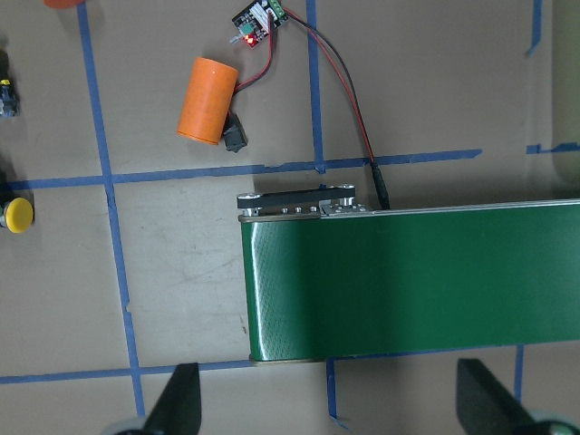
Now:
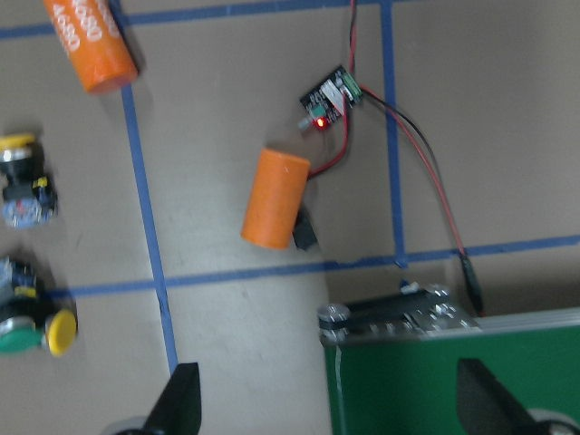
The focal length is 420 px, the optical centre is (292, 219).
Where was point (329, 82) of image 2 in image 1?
[257, 4]
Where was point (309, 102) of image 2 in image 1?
[240, 22]
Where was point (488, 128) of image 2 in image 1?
[394, 51]
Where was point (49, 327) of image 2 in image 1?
[7, 208]
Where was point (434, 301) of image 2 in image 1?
[340, 193]
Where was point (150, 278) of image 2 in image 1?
[100, 175]
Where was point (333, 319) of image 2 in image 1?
[249, 198]
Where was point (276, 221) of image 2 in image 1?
[205, 118]
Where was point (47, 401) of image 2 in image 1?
[6, 284]
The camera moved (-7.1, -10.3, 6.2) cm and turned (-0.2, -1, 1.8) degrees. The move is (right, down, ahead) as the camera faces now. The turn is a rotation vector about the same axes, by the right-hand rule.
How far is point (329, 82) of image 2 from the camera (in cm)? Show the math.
Same point in image 1: (257, 4)
Lens distortion: small
Corrected for the turn = (257, 4) rotated by (0.2, 1, -1.8) degrees = (258, 4)
Parallax in y = 4 - 82 = -78 px
Pixels from centre = 4 - 219 = -215 px
Depth = (focal length * move down - pixels from centre * move ahead) / parallax = (420 * (-10.3) - (-215) * 6.2) / (-78) = (-4326 - (-1333)) / (-78) = -2993 / (-78) = 38.4 cm
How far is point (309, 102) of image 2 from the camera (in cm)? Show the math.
Same point in image 1: (240, 22)
Lens distortion: small
Corrected for the turn = (240, 22) rotated by (0.2, 1, -1.8) degrees = (241, 22)
Parallax in y = 22 - 102 = -80 px
Pixels from centre = 22 - 219 = -197 px
Depth = (focal length * move down - pixels from centre * move ahead) / parallax = (420 * (-10.3) - (-197) * 6.2) / (-80) = (-4326 - (-1221.4)) / (-80) = -3104.6 / (-80) = 38.8 cm
